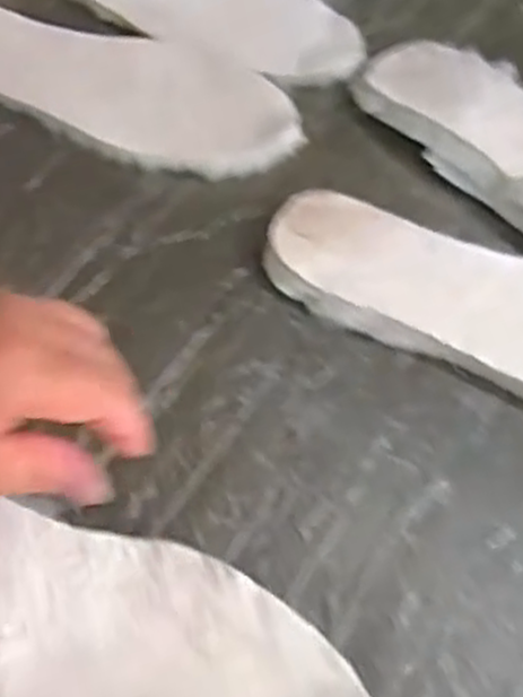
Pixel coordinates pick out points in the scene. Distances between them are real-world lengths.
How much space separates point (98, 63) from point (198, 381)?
8.75 inches

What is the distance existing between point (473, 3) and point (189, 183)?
28.2 cm

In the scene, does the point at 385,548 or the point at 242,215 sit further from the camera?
the point at 242,215

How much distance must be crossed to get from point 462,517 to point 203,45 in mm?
323

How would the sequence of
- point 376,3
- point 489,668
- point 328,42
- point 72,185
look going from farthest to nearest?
point 376,3, point 328,42, point 72,185, point 489,668

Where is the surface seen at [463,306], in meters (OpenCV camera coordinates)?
(0.108, -0.025, 0.468)

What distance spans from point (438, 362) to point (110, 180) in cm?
21.1

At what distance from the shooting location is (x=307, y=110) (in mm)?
546

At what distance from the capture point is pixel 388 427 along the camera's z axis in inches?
17.53

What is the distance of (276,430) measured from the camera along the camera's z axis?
0.44 meters

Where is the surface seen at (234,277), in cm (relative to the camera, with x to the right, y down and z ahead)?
(-1.6, -4.1, 47.6)

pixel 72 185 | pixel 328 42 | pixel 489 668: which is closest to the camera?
pixel 489 668

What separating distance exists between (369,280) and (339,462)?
0.10 metres

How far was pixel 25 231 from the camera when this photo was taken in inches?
18.10

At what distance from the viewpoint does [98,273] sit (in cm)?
46.2

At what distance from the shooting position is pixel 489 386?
0.47m

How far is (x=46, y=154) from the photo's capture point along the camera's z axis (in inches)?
19.04

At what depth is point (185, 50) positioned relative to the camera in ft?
1.75

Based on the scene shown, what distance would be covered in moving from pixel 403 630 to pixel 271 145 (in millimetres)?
269

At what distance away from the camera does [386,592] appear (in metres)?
0.41

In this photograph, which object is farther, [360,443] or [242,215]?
[242,215]

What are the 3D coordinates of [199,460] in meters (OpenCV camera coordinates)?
(-0.031, 0.052, 0.424)
